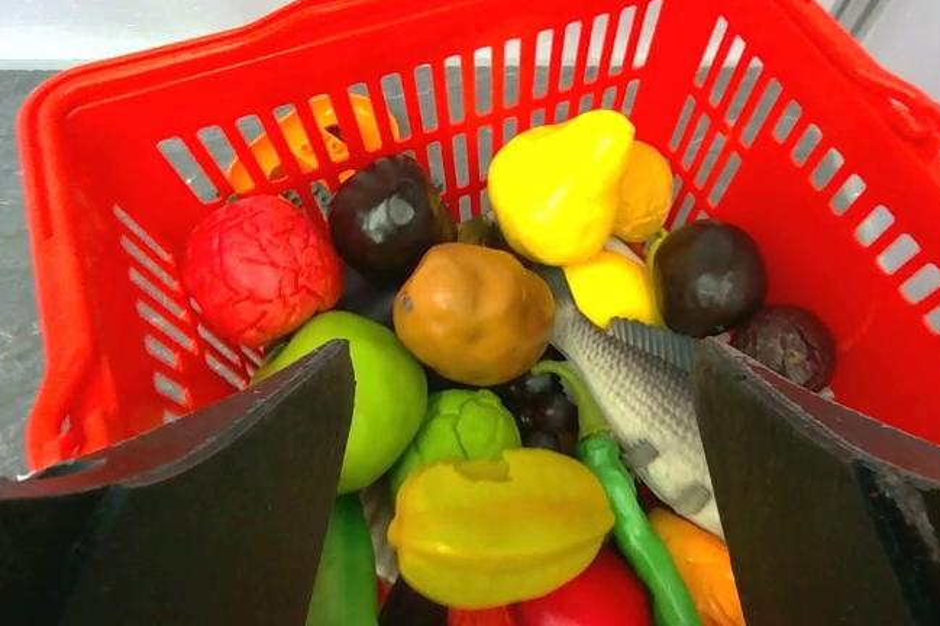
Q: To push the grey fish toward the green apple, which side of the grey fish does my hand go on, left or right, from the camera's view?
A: right
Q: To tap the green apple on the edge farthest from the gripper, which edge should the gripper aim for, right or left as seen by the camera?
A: left
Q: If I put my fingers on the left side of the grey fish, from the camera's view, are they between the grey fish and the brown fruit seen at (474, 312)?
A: yes
